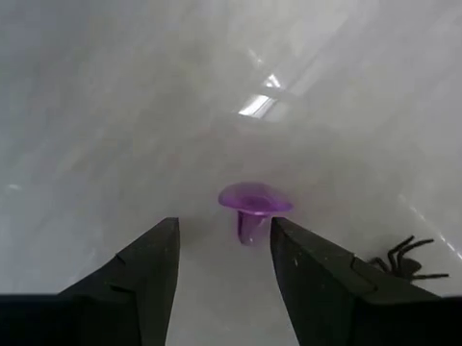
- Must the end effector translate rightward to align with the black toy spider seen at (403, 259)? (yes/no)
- Yes.
